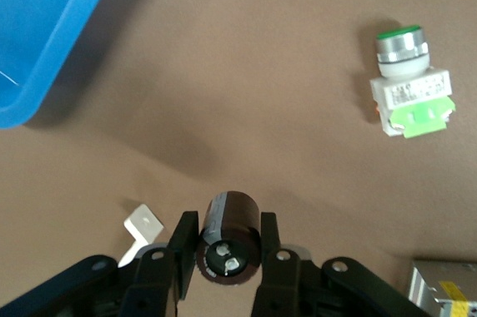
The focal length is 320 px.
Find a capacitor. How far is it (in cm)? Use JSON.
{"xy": [228, 255], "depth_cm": 14.3}
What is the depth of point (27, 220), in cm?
26.5
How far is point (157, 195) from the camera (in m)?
0.25
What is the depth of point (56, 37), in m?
0.19
